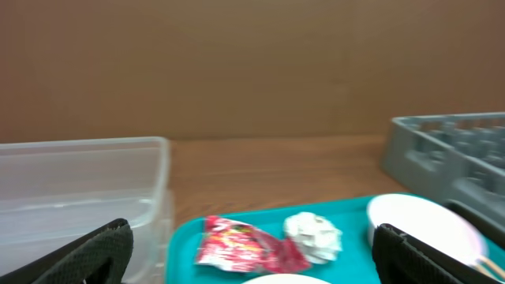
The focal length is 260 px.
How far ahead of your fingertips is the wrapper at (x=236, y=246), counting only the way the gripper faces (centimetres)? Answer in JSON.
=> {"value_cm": 15.1}
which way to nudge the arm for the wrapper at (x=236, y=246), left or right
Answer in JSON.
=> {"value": "left"}
